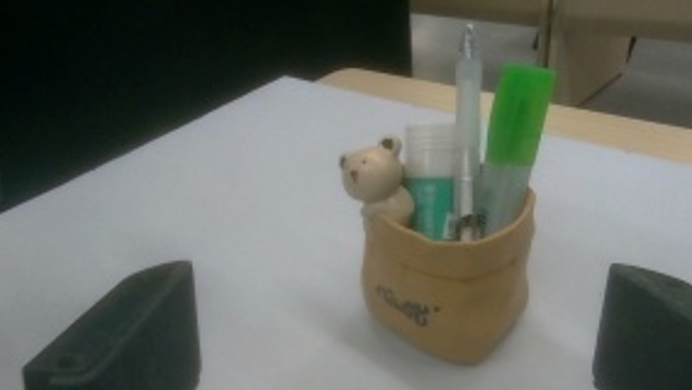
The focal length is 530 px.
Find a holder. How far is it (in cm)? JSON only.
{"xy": [444, 286], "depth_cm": 23.1}
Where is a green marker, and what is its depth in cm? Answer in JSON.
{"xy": [525, 81], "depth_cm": 21.6}
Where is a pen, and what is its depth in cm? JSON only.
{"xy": [469, 64], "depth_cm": 23.4}
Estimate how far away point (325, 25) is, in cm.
109.3
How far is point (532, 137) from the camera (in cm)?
22.1
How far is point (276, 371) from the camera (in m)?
0.278
